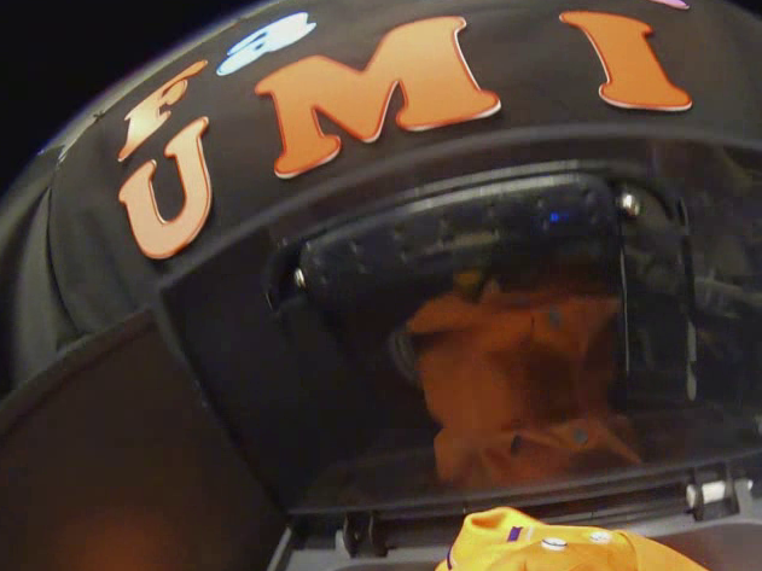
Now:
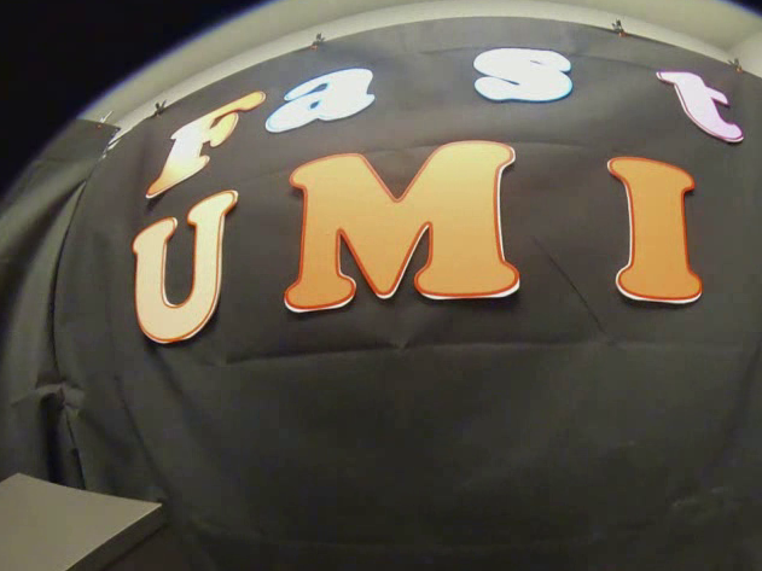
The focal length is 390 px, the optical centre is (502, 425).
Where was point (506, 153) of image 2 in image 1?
[457, 21]
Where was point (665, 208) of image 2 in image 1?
[630, 44]
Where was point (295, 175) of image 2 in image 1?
[258, 87]
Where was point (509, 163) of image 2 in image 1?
[461, 27]
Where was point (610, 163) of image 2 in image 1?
[561, 16]
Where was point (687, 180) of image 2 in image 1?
[644, 26]
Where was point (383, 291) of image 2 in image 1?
[367, 136]
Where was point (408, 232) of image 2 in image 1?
[380, 89]
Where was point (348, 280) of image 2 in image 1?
[331, 137]
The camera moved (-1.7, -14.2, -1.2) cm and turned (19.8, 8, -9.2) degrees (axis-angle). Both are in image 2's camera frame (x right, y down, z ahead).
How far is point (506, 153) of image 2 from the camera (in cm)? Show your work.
Same point in image 1: (457, 21)
Lens distortion: too large to triangulate
Depth by eye ≈ 48.6 cm
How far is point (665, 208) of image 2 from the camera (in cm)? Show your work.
Same point in image 1: (630, 44)
Lens distortion: too large to triangulate
Depth by eye ≈ 53.3 cm
